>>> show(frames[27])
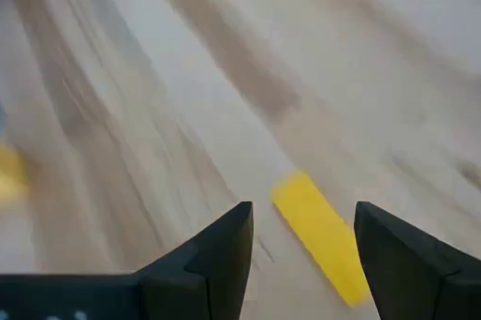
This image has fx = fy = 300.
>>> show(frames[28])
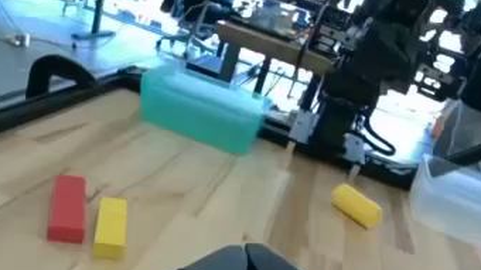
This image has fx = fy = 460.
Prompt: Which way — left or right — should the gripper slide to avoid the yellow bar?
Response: right

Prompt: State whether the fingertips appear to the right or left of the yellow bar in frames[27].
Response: left

